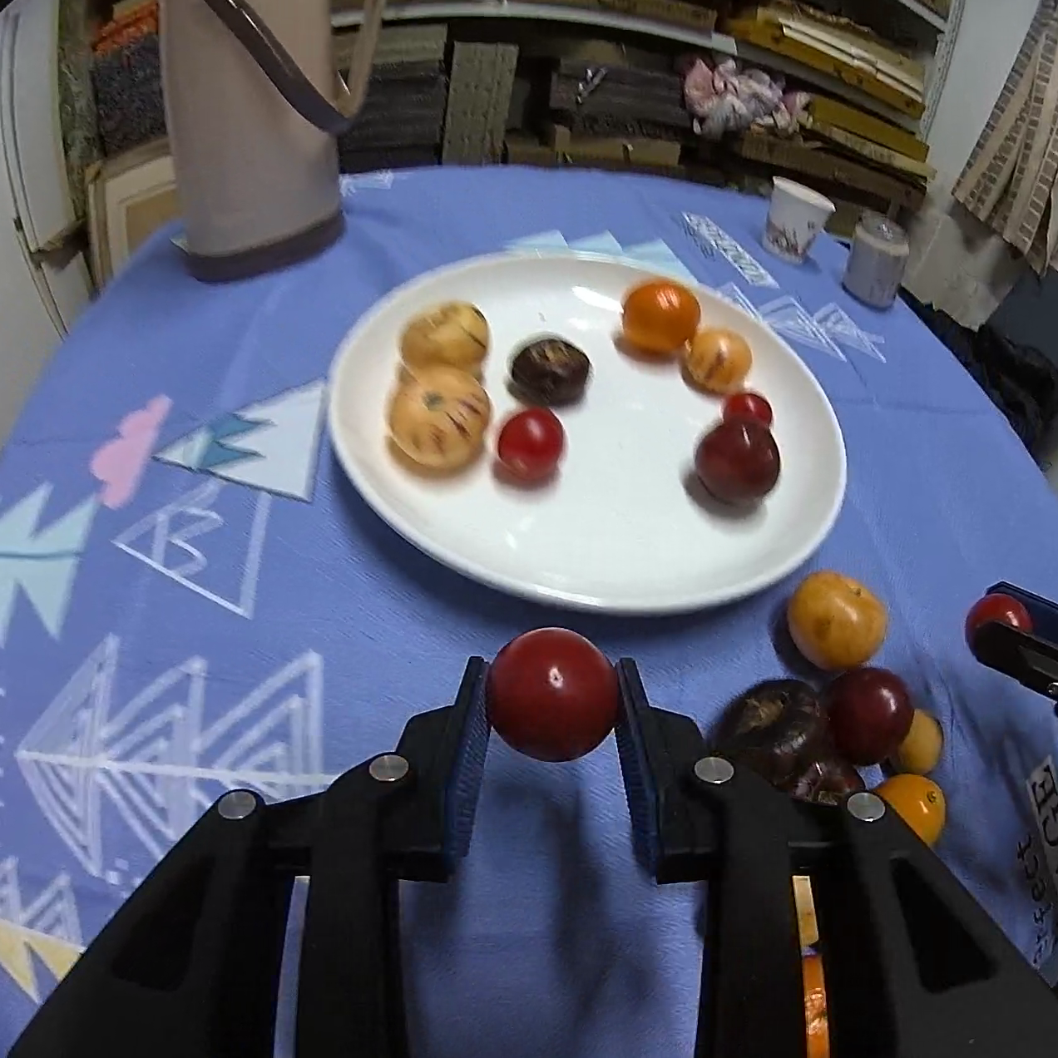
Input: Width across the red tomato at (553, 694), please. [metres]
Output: 0.030 m.
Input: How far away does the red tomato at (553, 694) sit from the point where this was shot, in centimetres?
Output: 10.1 cm.
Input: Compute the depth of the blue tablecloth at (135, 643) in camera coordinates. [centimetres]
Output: 16.5 cm.
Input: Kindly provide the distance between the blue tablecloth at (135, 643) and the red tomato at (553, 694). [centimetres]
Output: 19.3 cm.
